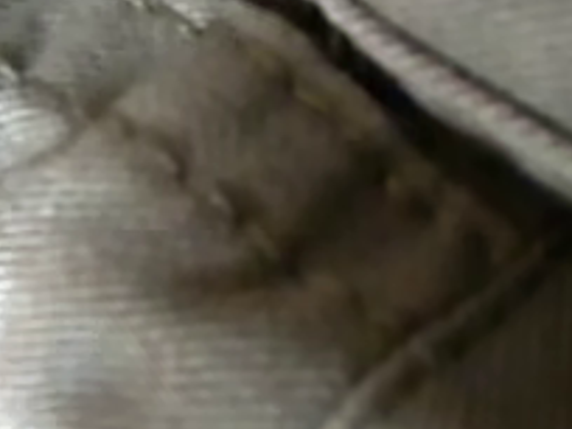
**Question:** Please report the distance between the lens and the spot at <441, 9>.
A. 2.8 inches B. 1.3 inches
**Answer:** A

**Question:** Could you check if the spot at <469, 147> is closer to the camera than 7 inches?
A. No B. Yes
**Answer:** B

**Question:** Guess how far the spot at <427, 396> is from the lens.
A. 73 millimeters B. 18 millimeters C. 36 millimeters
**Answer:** A

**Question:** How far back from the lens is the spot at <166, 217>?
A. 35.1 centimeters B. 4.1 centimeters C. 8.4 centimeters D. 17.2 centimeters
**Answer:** C

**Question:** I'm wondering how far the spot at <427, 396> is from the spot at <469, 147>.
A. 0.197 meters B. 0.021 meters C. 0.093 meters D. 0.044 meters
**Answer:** B

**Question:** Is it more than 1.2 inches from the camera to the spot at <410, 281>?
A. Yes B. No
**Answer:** A

